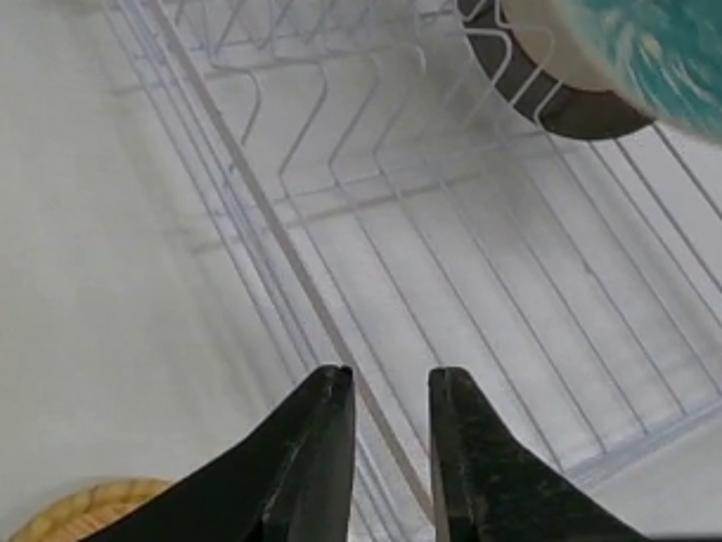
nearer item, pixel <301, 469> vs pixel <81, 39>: Pixel <301, 469>
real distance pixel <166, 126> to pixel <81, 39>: 8 centimetres
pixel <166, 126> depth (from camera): 52 centimetres
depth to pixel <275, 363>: 46 centimetres
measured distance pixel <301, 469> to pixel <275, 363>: 36 centimetres
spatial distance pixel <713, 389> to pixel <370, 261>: 22 centimetres
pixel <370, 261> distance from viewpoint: 51 centimetres
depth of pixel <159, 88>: 54 centimetres
